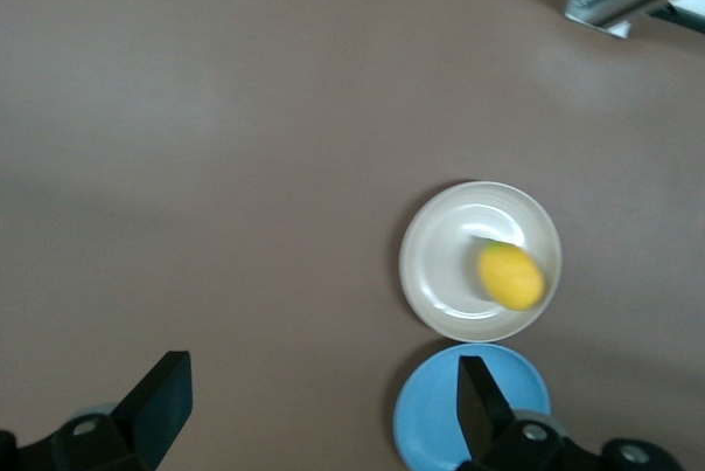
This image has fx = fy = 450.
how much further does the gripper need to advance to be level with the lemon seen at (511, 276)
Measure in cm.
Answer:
34.3
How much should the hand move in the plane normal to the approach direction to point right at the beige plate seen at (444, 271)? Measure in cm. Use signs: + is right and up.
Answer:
(+12.1, -5.3)
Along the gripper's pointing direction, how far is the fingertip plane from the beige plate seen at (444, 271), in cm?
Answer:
39.2
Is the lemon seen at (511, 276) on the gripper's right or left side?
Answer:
right
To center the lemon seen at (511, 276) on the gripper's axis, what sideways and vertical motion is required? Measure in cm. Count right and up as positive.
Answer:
(+18.8, -4.7)
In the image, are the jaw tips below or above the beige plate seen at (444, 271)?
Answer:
below
